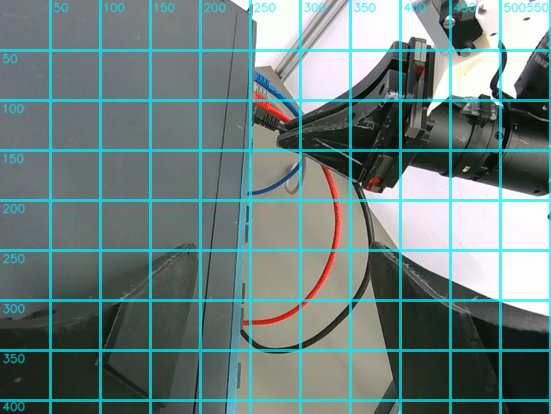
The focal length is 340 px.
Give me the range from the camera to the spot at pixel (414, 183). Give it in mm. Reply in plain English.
I'd estimate 783 millimeters.
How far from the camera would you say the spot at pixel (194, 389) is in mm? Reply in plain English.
Approximately 143 millimeters.
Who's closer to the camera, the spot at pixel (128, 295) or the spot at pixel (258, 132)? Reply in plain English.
The spot at pixel (128, 295) is nearer the lens.
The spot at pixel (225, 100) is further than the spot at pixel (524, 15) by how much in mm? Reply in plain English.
78 millimeters.
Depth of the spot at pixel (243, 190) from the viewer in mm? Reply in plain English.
About 208 millimeters from the camera.
